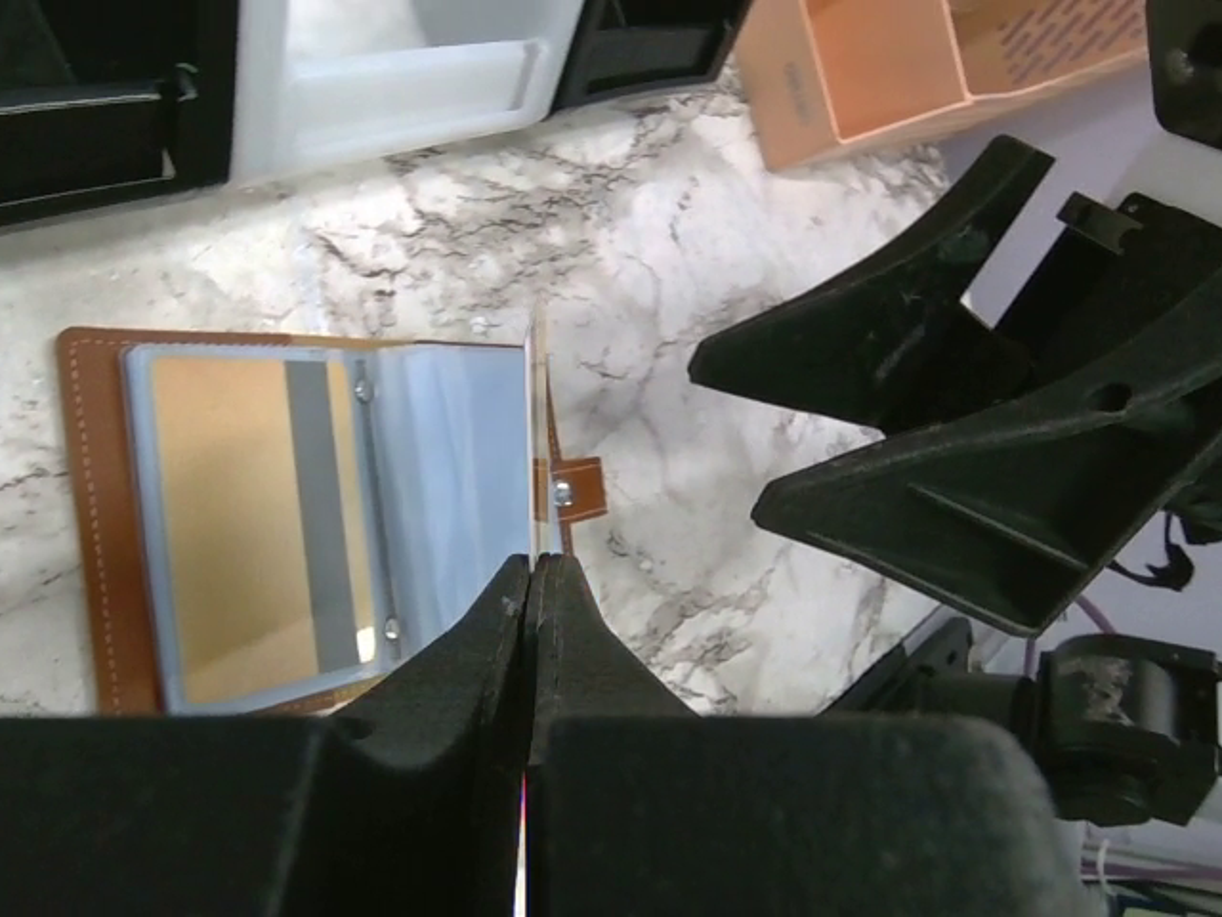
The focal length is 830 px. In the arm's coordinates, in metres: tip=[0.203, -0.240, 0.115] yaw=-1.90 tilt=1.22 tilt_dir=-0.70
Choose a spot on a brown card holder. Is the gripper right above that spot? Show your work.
Brown card holder: at (94, 348)
Spot straight below the gripper: (281, 590)
Offset right in the picture ≈ -0.048 m
Offset up in the picture ≈ 0.055 m
Picture right, in the arm's axes = (cos(yaw), sin(yaw)) = (cos(-1.90), sin(-1.90)) = (-0.323, -0.946)
Picture up, in the arm's axes = (-sin(yaw), cos(yaw)) = (0.946, -0.323)
Move = offset right × picture right + offset up × picture up = -0.048 × (-0.323, -0.946) + 0.055 × (0.946, -0.323) = (0.068, 0.028) m
New position = tip + move = (0.203, -0.240) + (0.068, 0.028) = (0.271, -0.212) m
Distance to move = √(0.068² + 0.028²) = 0.074 m
Lined up (within 0.02 m)? 0.074 ≥ 0.02, so no
